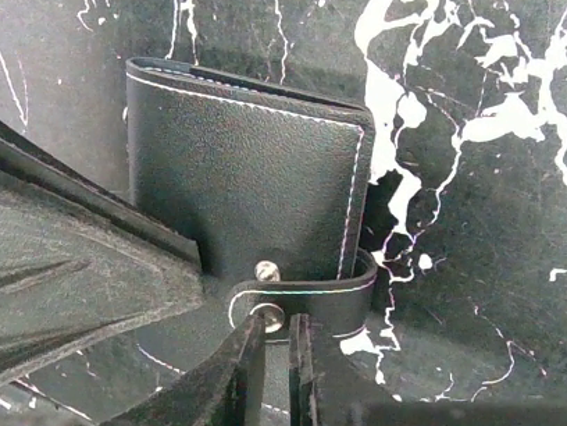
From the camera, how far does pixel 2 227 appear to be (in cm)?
13.1

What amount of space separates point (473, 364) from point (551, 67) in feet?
0.29

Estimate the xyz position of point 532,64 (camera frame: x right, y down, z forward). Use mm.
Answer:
(58, -34, 128)

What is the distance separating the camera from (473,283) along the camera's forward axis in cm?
15.3

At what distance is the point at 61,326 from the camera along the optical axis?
0.483 ft

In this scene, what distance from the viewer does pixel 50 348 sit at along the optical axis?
0.14m

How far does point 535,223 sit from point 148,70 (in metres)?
0.11

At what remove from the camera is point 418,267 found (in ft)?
0.52

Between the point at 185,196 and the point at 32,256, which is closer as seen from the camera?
the point at 32,256

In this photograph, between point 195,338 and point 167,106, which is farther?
point 195,338

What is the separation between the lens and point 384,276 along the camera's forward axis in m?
0.17

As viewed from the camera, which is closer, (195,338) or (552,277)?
(552,277)

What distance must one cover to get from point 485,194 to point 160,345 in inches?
4.81

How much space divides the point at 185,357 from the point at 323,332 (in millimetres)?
83

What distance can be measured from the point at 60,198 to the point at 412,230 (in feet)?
0.31

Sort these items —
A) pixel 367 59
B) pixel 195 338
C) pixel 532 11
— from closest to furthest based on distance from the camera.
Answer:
pixel 532 11, pixel 367 59, pixel 195 338

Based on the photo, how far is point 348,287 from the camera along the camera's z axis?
15.3cm

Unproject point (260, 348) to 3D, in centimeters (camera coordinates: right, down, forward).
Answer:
(-0.6, 3.6, 14.5)

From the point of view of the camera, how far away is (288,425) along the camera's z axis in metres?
0.21

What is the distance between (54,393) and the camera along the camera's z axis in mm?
269

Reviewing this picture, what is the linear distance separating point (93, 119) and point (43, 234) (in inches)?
2.70

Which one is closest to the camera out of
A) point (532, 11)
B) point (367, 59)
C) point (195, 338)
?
point (532, 11)

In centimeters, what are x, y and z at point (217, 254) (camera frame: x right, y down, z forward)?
(-2.0, 1.3, 16.7)
